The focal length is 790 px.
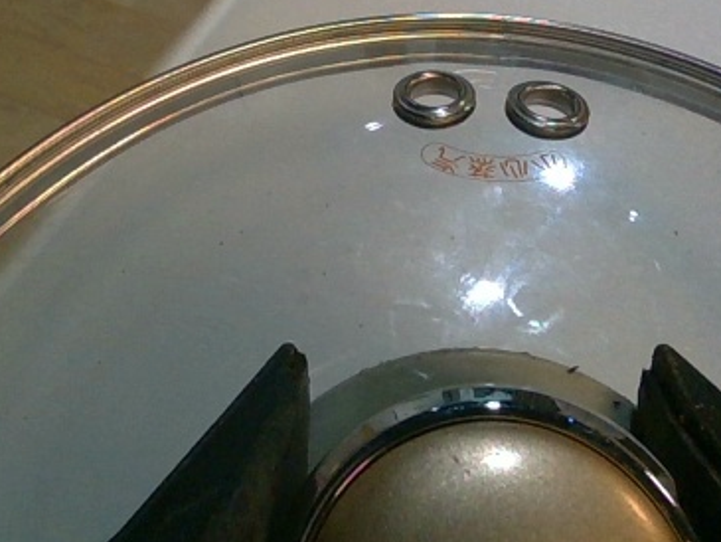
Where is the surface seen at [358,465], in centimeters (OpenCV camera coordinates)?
(0.0, 2.0, 8.2)

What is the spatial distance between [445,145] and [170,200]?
0.060 m

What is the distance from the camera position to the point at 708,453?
0.079 metres

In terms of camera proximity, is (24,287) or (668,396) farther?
(24,287)

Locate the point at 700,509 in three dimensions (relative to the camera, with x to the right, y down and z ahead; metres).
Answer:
(0.035, 0.024, 0.081)

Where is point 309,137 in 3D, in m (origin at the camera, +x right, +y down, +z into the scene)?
(-0.011, -0.029, 0.170)

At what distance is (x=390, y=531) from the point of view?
8.0 centimetres

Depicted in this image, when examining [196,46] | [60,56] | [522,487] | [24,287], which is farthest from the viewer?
[60,56]

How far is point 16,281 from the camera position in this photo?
16.3 centimetres

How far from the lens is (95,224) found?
0.168 meters

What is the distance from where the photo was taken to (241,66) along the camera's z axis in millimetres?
169

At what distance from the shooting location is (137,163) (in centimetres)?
16.9

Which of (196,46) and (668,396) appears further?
(196,46)

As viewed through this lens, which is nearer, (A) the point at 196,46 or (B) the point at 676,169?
(B) the point at 676,169

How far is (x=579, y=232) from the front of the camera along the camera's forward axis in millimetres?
167

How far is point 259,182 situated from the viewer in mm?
171

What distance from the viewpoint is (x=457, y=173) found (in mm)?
166

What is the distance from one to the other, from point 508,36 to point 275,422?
116 mm

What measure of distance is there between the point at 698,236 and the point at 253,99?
100 millimetres

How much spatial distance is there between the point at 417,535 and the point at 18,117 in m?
1.276

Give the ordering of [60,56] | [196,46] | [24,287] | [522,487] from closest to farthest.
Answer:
1. [522,487]
2. [24,287]
3. [196,46]
4. [60,56]

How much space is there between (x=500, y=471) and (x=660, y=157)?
4.29 inches

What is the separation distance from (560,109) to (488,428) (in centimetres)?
10.2
